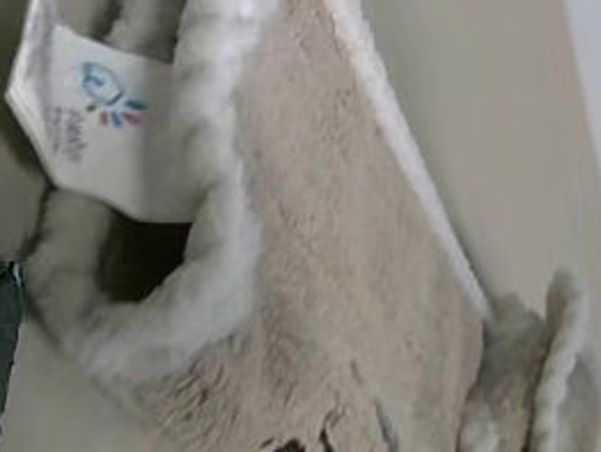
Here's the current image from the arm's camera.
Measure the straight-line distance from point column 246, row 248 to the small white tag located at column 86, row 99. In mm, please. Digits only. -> 26
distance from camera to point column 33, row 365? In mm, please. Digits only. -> 100
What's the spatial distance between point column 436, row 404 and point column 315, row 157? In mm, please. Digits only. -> 85
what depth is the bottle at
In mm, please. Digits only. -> can't see any bottle
